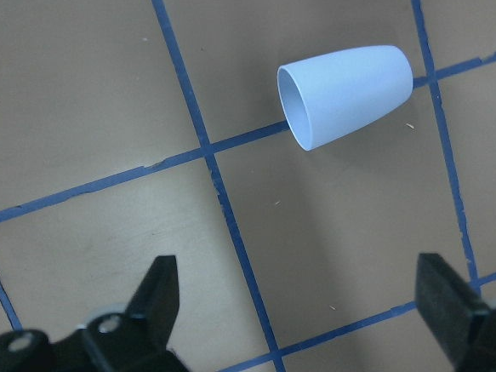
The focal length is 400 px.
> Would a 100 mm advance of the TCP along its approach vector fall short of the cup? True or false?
true
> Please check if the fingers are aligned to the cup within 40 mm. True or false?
false
